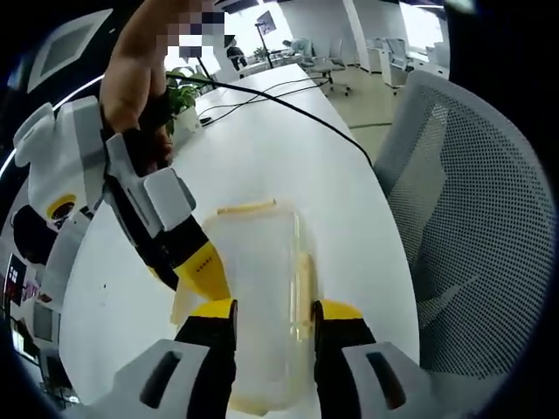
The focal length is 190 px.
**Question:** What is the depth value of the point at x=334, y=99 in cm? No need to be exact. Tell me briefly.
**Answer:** Looks like 242 cm.

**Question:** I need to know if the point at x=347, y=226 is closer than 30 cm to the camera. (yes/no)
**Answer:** yes

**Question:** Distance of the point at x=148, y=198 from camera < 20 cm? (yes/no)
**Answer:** yes

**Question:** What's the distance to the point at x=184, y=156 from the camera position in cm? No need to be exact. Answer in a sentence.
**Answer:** It's 51 cm away.

